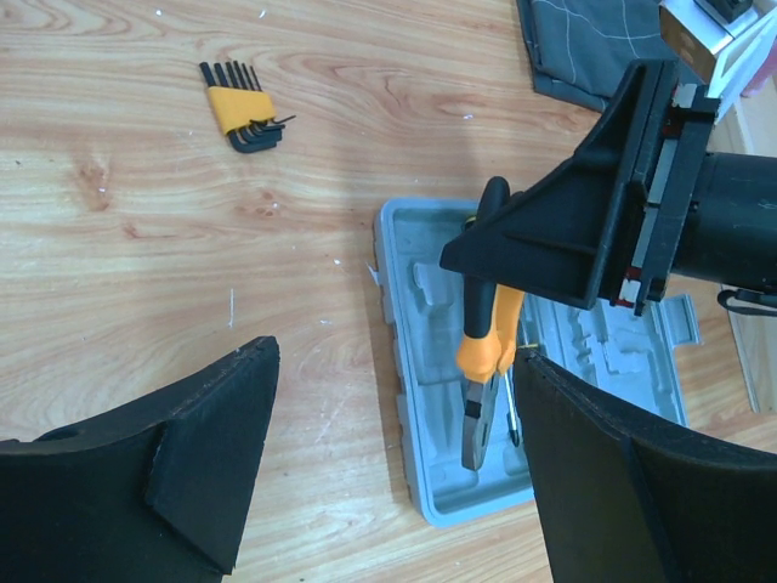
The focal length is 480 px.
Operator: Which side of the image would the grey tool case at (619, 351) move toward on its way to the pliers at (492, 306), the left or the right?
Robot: Left.
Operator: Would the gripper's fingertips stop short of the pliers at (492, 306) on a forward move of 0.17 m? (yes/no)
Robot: No.
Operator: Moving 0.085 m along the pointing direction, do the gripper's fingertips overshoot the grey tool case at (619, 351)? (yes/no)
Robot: No.
